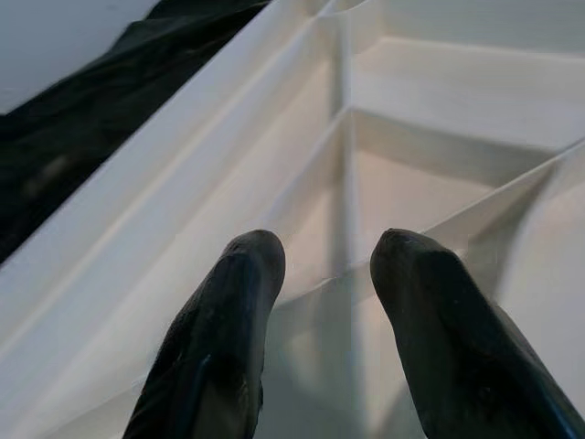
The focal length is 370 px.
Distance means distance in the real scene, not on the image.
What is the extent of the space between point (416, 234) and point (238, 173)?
126 millimetres

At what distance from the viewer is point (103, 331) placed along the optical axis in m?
0.169

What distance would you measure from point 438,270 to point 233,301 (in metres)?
0.039

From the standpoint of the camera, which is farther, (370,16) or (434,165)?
(370,16)

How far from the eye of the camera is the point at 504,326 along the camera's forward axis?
60 mm

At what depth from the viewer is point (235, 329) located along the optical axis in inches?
2.47

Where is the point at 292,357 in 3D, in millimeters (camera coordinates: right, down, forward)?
(-2, 49, 132)

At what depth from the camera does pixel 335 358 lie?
0.412 ft

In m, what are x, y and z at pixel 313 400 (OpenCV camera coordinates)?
(0.006, 0.059, 0.121)

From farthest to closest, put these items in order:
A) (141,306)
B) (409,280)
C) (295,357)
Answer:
1. (141,306)
2. (295,357)
3. (409,280)

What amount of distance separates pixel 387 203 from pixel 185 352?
0.115 m

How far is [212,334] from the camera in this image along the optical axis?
6.2 centimetres

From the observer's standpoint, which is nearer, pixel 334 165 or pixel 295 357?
pixel 295 357

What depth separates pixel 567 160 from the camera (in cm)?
13.9

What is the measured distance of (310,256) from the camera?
0.505ft

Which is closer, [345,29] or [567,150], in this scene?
[567,150]

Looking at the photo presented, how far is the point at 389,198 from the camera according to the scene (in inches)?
6.19

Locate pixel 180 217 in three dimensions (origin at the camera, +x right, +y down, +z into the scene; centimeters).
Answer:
(-5.9, -0.1, 19.0)

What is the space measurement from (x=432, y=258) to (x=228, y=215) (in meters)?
0.127

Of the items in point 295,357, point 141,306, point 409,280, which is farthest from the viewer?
point 141,306

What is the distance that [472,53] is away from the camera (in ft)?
0.653

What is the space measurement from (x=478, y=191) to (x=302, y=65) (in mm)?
128

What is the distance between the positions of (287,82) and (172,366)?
7.38 inches
